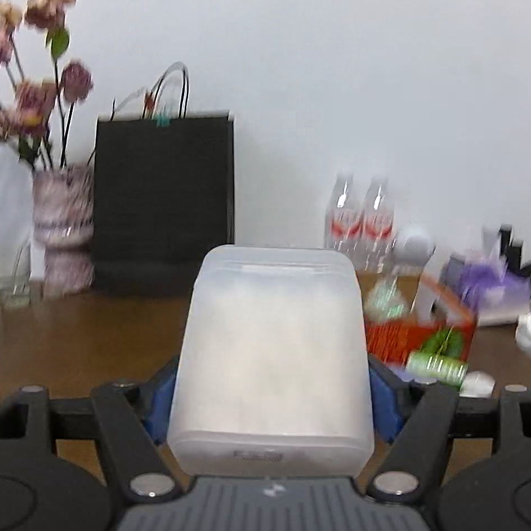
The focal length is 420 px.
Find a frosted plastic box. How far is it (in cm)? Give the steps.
Pixel: (273, 361)
Edge pixels: (179, 359), (368, 365)
Size in the image = √((368 - 179)² + (365 - 359)²) = 189 px
Physical size ≈ 5.9 cm
Depth = focal length · physical size / size in the image = 420 · 5.9 / 189 = 13.1 cm
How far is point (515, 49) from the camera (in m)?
0.70
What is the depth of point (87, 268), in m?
0.72
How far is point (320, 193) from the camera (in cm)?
77.9
